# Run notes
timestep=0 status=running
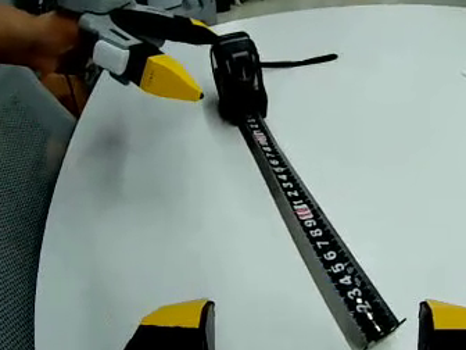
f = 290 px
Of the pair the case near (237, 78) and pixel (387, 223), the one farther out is the case near (237, 78).
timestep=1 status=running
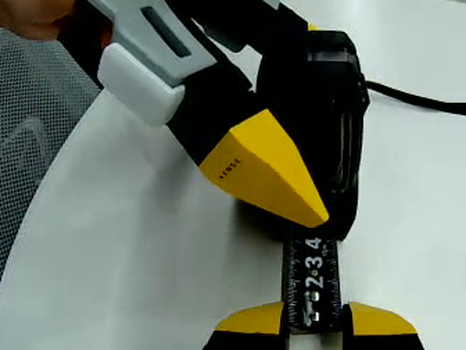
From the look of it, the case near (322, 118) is 0.104 metres from the camera.
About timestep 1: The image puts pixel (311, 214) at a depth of 0.108 metres.
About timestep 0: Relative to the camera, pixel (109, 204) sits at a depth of 0.262 metres.
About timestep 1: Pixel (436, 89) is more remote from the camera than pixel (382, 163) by 0.033 metres.
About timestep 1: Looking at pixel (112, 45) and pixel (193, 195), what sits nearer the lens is pixel (112, 45).
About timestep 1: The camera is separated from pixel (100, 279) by 0.164 metres.
